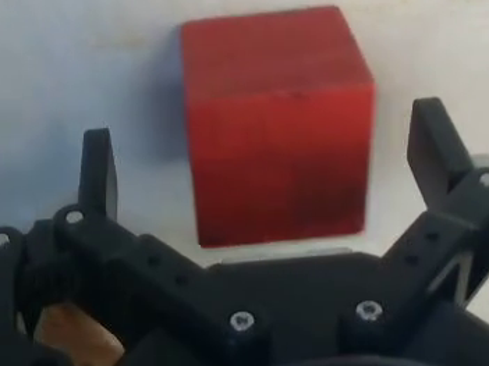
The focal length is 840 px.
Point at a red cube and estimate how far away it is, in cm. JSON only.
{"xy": [277, 84], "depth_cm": 21.2}
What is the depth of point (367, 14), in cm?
25.7
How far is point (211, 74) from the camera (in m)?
0.222
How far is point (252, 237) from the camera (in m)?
0.237
